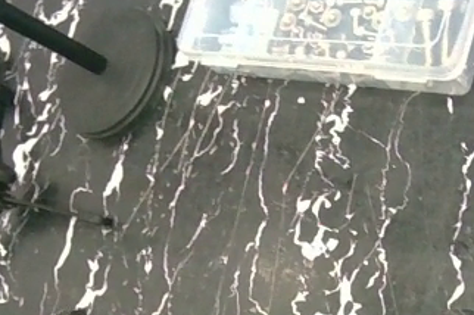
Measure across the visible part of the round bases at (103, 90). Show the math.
Physical size ≈ 11.2 cm
Edges: (82, 136), (141, 9)
Apparent size = √((141 - 82)² + (136 - 9)²) = 140 px
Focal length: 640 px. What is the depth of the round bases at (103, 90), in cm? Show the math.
Depth = focal length · physical size / apparent size = 640 · 11.2 / 140 = 51.2 cm
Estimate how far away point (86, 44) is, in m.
0.535
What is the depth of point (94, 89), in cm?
51.5
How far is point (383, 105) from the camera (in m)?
0.397
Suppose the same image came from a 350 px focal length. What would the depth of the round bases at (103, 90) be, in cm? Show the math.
Depth = focal length · physical size / apparent size = 350 · 11.2 / 140 = 28.0 cm
